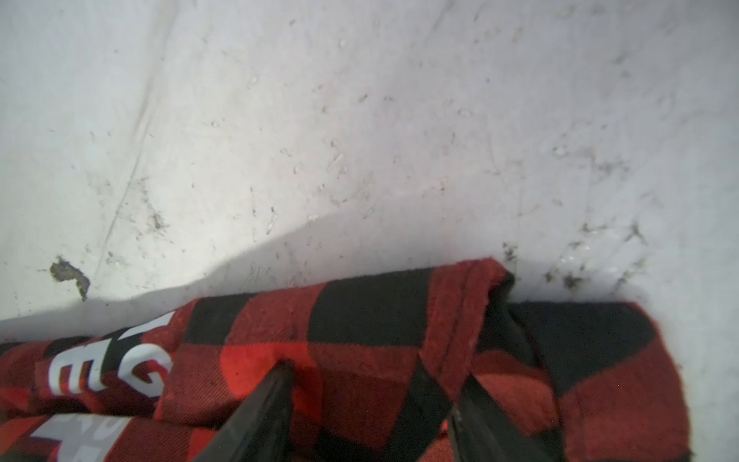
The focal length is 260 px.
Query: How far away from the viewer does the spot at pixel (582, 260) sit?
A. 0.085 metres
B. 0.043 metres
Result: A
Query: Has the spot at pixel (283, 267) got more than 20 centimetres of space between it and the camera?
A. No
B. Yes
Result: A
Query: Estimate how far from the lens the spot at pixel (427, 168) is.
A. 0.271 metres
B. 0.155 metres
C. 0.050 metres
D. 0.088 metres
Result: D
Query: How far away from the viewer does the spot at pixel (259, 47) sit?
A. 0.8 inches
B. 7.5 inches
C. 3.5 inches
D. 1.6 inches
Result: C
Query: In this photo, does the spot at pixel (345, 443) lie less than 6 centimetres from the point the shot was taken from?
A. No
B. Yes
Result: A
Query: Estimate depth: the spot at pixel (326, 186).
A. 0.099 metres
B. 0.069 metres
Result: A
